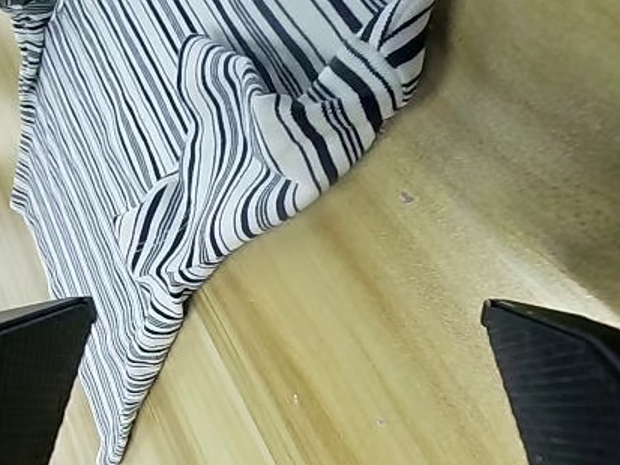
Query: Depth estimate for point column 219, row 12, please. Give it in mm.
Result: 191 mm
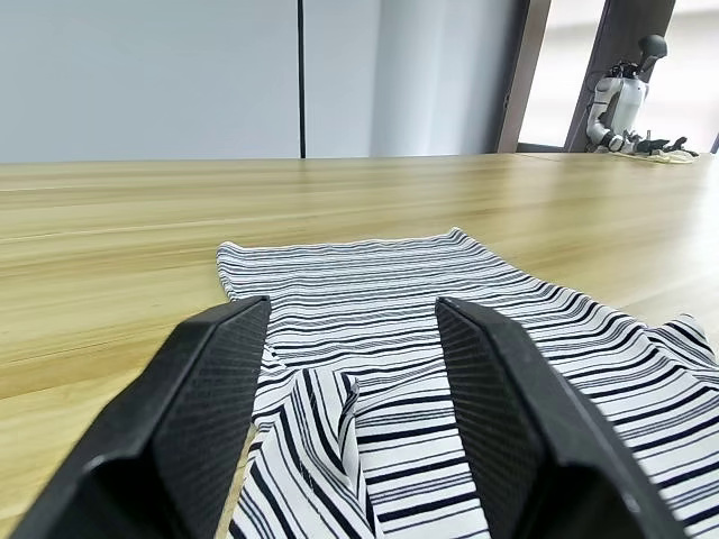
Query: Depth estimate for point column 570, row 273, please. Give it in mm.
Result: 363 mm
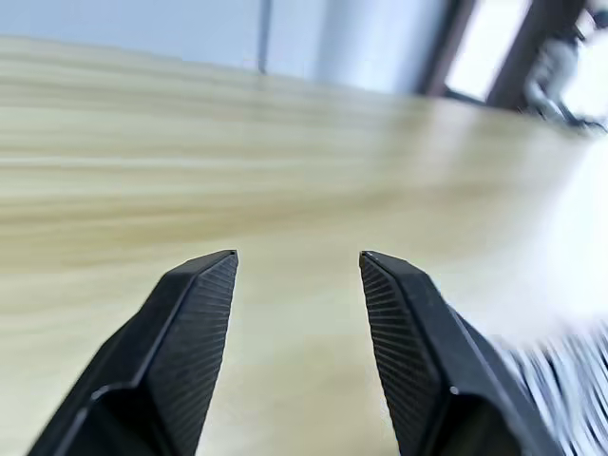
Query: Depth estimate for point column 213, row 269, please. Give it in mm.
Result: 79 mm
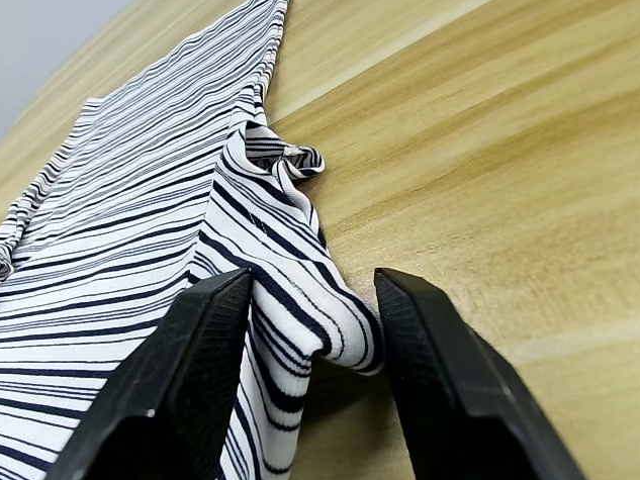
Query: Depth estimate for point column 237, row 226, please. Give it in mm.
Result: 136 mm
